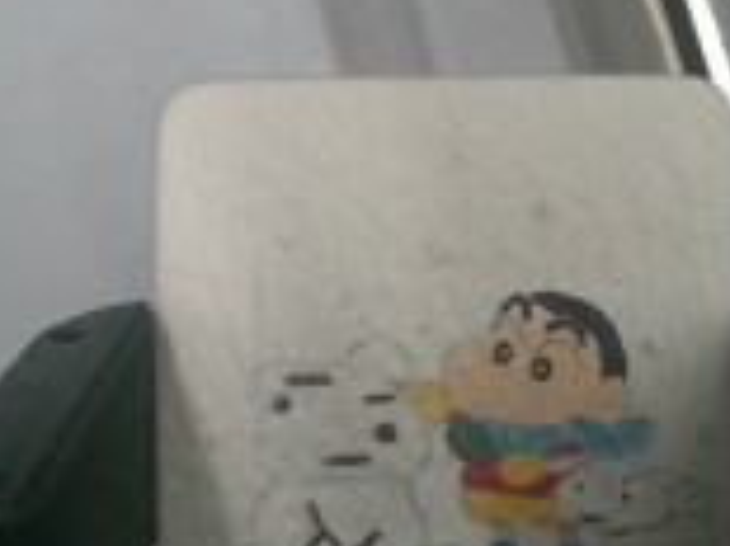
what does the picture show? a close-up of a pale, round-cornered card or panel with cartoon drawings on it, next to a dark piece at the left edge.
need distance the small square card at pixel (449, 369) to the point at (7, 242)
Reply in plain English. Somewhere around 0.102 m.
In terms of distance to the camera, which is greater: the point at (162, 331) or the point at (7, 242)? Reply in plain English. That's the point at (7, 242).
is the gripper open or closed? can't tell, only one side is clearly visible
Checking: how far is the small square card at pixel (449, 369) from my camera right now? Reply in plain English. Estimated at 0.085 m.
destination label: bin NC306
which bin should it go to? bin NC306
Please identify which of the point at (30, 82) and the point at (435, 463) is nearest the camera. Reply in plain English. The point at (435, 463) is the nearer one.
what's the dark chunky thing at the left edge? it looks like a finger or jaw of the gripper.
